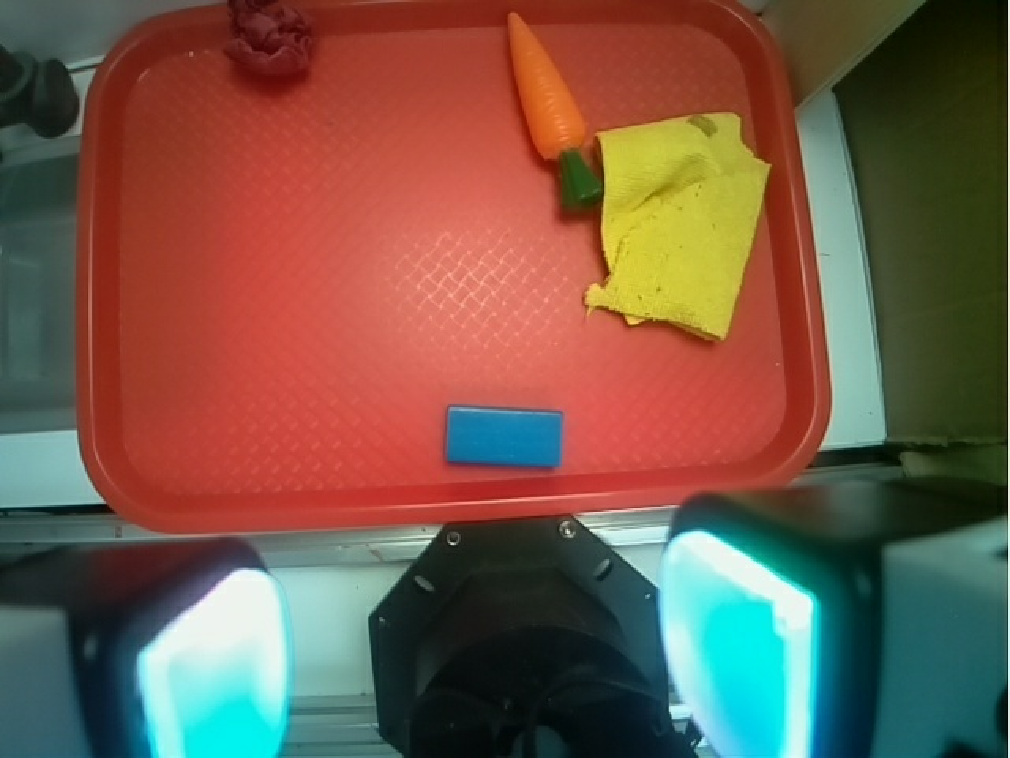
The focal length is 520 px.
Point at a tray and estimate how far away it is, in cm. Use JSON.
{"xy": [95, 316], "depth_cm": 27.8}
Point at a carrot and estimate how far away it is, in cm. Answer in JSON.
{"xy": [548, 95], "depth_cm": 27.7}
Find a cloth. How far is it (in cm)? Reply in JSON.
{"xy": [679, 229], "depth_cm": 27.9}
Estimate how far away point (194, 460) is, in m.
0.283
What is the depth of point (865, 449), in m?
0.293
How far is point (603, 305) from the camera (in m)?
0.285
